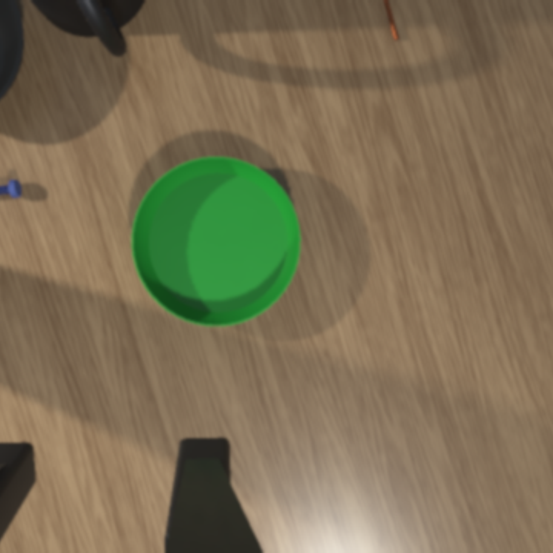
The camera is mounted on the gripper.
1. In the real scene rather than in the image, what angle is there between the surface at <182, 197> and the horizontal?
0 deg.
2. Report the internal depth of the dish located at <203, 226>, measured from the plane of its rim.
0.016 metres.
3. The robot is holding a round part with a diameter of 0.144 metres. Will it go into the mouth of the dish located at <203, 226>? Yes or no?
No.
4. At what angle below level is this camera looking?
89 deg.
